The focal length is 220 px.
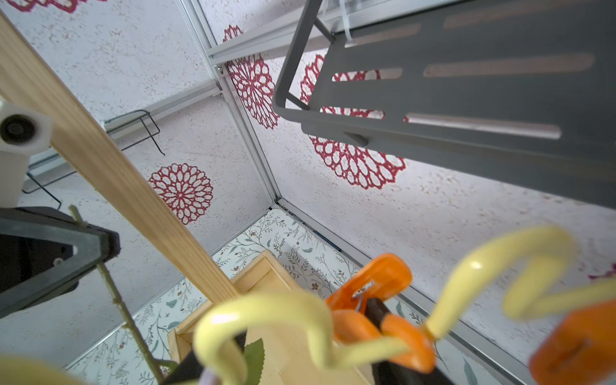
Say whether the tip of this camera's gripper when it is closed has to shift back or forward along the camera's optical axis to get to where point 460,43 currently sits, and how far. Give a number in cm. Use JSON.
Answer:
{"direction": "forward", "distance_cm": 5.4}

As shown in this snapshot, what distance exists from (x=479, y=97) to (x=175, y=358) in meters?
0.527

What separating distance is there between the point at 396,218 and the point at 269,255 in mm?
281

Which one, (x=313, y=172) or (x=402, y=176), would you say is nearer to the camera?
(x=402, y=176)

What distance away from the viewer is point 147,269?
60.0 cm

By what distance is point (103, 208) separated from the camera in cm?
50.3

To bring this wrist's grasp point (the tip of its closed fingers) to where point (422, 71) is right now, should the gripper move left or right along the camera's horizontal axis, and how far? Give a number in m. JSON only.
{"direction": "right", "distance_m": 0.086}

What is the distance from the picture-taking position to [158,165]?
0.543 metres

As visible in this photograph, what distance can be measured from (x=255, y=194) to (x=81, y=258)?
0.605 metres

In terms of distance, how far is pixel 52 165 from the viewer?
0.414 meters

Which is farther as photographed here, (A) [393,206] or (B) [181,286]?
(B) [181,286]

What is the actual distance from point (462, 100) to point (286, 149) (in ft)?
1.395

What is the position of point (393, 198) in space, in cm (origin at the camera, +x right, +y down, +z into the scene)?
(14.0, 1.5, 34.2)

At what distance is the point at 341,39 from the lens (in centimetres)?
21.5

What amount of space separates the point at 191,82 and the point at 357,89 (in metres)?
0.503

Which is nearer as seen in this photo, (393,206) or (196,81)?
(393,206)

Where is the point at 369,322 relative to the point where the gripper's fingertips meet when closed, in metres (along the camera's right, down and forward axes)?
(0.023, -0.005, -0.017)

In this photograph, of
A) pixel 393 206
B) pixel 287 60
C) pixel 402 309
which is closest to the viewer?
pixel 287 60

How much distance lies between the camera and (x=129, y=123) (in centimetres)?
46.4

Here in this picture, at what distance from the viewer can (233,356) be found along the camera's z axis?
0.221 feet

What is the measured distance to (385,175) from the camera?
1.077 feet

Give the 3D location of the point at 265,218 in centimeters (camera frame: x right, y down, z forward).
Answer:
(-12.5, 8.9, 67.5)

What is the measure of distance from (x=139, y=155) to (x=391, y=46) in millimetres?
574

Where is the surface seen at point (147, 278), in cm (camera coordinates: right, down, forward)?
(-44.7, 23.6, 60.7)

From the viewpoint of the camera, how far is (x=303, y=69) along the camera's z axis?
338 mm

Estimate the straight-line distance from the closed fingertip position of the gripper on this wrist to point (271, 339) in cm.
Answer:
37.3

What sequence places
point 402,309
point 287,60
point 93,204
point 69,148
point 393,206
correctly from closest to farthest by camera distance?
1. point 287,60
2. point 69,148
3. point 393,206
4. point 402,309
5. point 93,204
